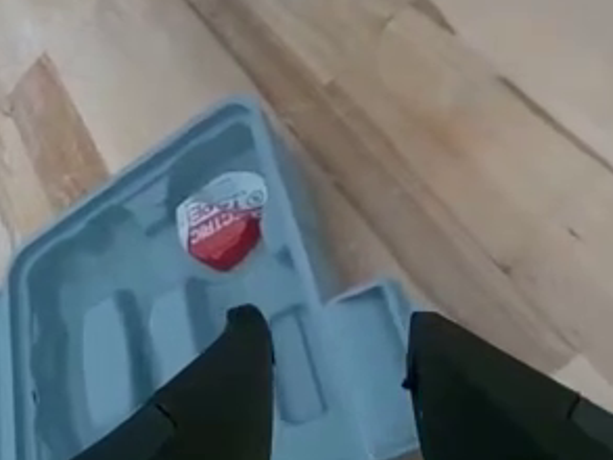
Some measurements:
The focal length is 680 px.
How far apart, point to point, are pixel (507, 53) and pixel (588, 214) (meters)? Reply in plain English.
Around 0.056 m, point to point.
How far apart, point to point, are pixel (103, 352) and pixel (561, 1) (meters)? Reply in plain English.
Around 0.180 m, point to point.
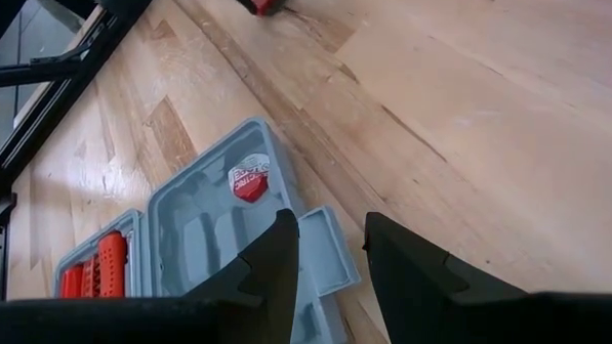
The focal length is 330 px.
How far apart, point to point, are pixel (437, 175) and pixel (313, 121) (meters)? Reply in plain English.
Around 0.091 m, point to point.
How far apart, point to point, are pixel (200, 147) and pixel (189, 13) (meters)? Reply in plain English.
Around 0.191 m, point to point.
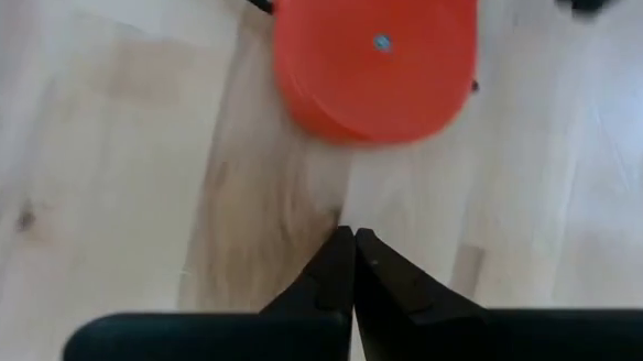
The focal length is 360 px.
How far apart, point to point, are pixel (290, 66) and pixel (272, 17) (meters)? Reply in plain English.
Around 0.031 m, point to point.
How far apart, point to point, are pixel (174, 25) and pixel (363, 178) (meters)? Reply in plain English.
Around 0.074 m, point to point.
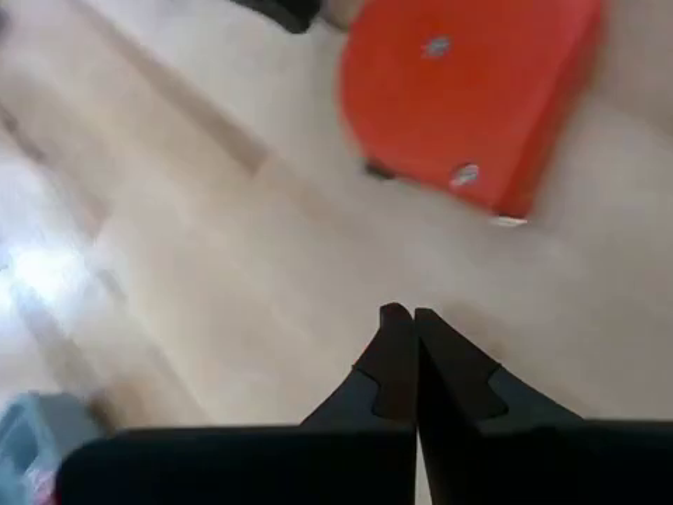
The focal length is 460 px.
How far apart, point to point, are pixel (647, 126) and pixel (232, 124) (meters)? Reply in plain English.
Around 0.133 m, point to point.
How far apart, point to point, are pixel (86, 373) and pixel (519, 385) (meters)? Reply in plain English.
Around 0.206 m, point to point.
